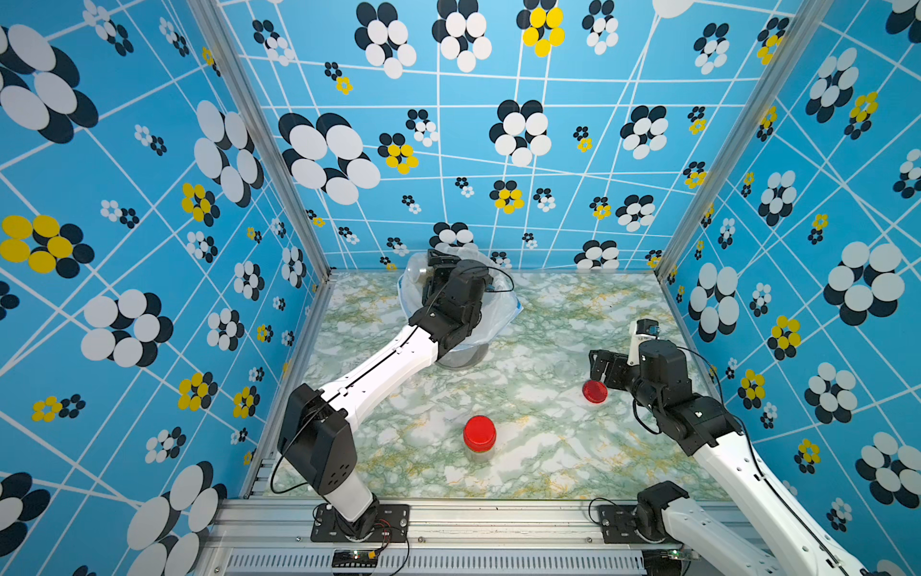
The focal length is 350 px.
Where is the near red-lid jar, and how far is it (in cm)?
(479, 433), 75.3 cm
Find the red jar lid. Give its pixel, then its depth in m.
(596, 392), 0.929 m
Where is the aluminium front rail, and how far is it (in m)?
(442, 539), 0.741 m
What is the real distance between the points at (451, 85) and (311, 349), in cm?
80.9
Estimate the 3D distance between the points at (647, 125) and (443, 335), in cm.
77.0
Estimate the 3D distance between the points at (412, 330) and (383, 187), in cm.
62.9
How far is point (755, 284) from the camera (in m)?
0.862
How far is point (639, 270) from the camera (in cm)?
124.6
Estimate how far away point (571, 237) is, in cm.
116.4
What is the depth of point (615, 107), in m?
0.858
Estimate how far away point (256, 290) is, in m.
0.901
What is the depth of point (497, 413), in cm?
91.2
